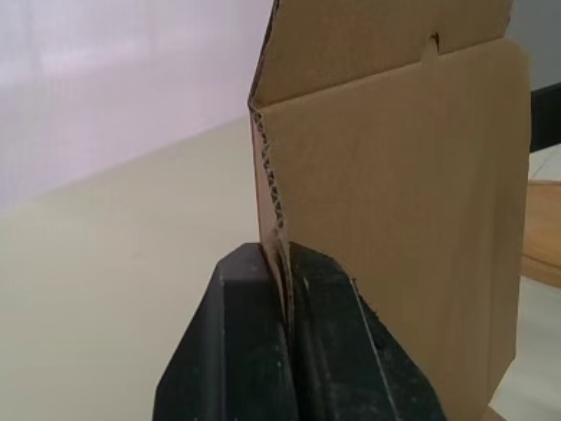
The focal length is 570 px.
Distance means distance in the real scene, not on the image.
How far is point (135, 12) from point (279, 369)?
0.82 meters

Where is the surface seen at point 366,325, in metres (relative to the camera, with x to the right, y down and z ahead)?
(0.010, 0.014, 0.071)

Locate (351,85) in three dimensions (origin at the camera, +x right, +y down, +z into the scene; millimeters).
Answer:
(15, -27, 125)

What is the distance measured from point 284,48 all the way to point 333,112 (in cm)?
2.5

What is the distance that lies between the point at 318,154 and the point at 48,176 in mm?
736

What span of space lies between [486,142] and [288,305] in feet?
0.53

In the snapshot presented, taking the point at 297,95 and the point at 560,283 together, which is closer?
the point at 297,95

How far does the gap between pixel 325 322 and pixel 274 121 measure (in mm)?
42

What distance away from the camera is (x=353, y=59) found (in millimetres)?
122

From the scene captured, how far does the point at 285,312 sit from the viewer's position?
7.6cm

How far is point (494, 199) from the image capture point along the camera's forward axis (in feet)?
0.75

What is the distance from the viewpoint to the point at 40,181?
763 mm

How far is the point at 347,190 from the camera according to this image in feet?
0.42

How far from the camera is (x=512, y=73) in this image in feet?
0.75

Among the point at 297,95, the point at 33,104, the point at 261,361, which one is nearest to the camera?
the point at 261,361

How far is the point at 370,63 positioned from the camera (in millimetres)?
132

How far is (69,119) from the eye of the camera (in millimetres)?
769

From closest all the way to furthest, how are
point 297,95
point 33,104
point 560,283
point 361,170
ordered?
point 297,95, point 361,170, point 560,283, point 33,104

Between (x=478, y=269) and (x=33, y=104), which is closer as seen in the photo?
(x=478, y=269)

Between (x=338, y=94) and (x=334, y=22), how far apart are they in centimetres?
1.7

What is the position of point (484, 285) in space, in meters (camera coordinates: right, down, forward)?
(0.080, 0.030, 0.234)

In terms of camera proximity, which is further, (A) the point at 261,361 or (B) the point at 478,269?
(B) the point at 478,269

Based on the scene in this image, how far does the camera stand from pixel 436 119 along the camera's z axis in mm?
172
